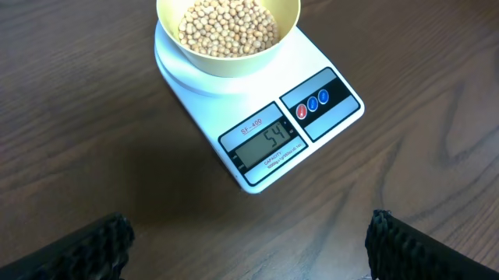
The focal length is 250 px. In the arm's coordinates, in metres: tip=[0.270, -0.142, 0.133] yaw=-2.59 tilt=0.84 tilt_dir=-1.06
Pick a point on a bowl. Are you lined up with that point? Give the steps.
Bowl: pixel (229, 67)
Spot straight below the gripper: (243, 236)
Gap right in the image ≈ -0.016 m
Gap up in the image ≈ 0.133 m
Image right, in the arm's axes = (cos(yaw), sin(yaw)) = (cos(-2.59), sin(-2.59)) = (-0.852, -0.524)
Image up, in the arm's axes = (-sin(yaw), cos(yaw)) = (0.524, -0.852)
Move = gap right * image right + gap up * image up = -0.016 * (-0.852, -0.524) + 0.133 * (0.524, -0.852) = (0.083, -0.105) m
Target = tip + move = (0.270, -0.142) + (0.083, -0.105) = (0.353, -0.247) m
Length of the move = sqrt(0.083^2 + (-0.105)^2) = 0.134 m
Lined up (within 0.02 m)? 0.134 >= 0.02, so no
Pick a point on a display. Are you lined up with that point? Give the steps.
Display: pixel (267, 141)
Spot straight below the gripper: (243, 236)
Gap right in the image ≈ 0.020 m
Gap up in the image ≈ 0.084 m
Image right, in the arm's axes = (cos(yaw), sin(yaw)) = (cos(-2.59), sin(-2.59)) = (-0.852, -0.524)
Image up, in the arm's axes = (-sin(yaw), cos(yaw)) = (0.524, -0.852)
Move = gap right * image right + gap up * image up = 0.020 * (-0.852, -0.524) + 0.084 * (0.524, -0.852) = (0.027, -0.082) m
Target = tip + move = (0.270, -0.142) + (0.027, -0.082) = (0.297, -0.224) m
Length of the move = sqrt(0.027^2 + (-0.082)^2) = 0.086 m
Lined up (within 0.02 m)? 0.086 >= 0.02, so no
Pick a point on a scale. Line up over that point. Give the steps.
Scale: pixel (269, 115)
Spot straight below the gripper: (243, 236)
Gap right in the image ≈ 0.023 m
Gap up in the image ≈ 0.109 m
Image right, in the arm's axes = (cos(yaw), sin(yaw)) = (cos(-2.59), sin(-2.59)) = (-0.852, -0.524)
Image up, in the arm's axes = (-sin(yaw), cos(yaw)) = (0.524, -0.852)
Move = gap right * image right + gap up * image up = 0.023 * (-0.852, -0.524) + 0.109 * (0.524, -0.852) = (0.038, -0.105) m
Target = tip + move = (0.270, -0.142) + (0.038, -0.105) = (0.308, -0.247) m
Length of the move = sqrt(0.038^2 + (-0.105)^2) = 0.112 m
Lined up before the move (within 0.02 m)? 0.112 >= 0.02, so no
